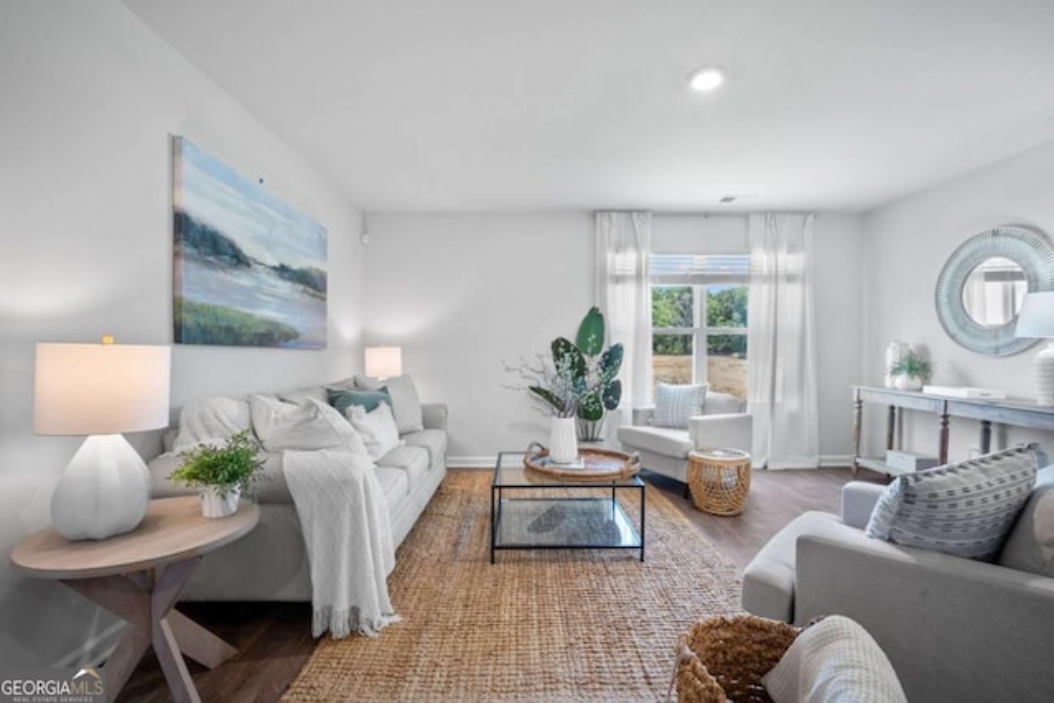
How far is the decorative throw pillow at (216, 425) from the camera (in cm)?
208.4
